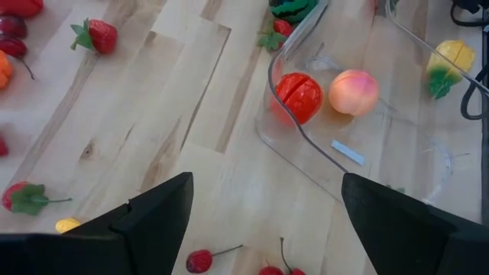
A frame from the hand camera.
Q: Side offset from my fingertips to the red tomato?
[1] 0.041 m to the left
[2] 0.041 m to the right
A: [2] 0.041 m to the right
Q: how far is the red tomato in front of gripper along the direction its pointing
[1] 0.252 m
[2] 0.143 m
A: [2] 0.143 m
